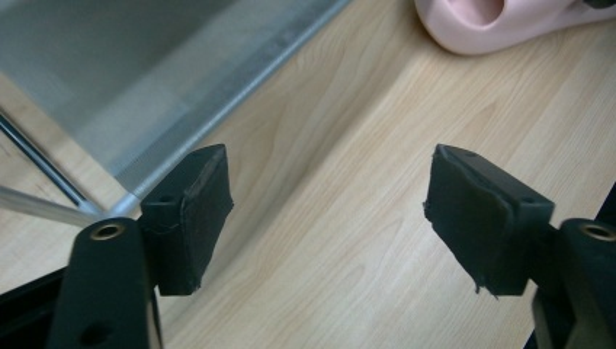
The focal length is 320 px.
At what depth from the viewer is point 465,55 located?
300 mm

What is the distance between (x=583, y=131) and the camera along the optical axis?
11.25 inches

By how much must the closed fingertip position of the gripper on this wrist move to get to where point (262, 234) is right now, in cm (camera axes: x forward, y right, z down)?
(13.0, -3.9, 5.0)

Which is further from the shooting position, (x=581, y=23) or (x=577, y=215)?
(x=581, y=23)

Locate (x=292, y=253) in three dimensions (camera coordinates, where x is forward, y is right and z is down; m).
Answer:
(0.235, -0.012, 0.059)

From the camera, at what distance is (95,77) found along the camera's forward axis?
0.263 metres

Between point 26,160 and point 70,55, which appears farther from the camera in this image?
point 70,55

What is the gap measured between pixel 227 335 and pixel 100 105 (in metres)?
0.207

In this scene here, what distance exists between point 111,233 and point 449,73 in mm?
303

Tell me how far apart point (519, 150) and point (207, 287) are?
28.2cm

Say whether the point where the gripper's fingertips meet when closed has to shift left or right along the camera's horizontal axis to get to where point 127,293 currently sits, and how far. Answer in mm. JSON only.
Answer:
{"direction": "left", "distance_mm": 37}

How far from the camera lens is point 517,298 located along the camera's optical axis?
0.238m

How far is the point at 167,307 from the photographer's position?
0.219 meters

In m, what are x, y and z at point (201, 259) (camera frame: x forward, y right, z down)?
(0.083, -0.028, 0.022)

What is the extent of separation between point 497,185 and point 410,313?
18.3 centimetres

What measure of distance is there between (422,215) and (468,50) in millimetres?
159

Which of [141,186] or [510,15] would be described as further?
[510,15]

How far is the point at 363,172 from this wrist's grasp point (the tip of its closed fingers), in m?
0.156

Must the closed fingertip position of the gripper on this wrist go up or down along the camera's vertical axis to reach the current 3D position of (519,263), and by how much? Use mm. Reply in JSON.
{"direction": "down", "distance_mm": 26}

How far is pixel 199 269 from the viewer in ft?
0.268

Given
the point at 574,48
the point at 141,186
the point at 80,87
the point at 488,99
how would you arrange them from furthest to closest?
the point at 574,48, the point at 488,99, the point at 80,87, the point at 141,186

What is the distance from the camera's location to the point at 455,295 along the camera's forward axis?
235 millimetres

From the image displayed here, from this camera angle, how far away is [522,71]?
300 millimetres

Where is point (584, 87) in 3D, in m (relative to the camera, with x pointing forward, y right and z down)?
(0.300, 0.265, -0.083)

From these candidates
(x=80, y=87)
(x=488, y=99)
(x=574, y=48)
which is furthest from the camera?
(x=574, y=48)

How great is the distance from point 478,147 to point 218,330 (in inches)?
9.99

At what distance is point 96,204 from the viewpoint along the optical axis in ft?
0.770
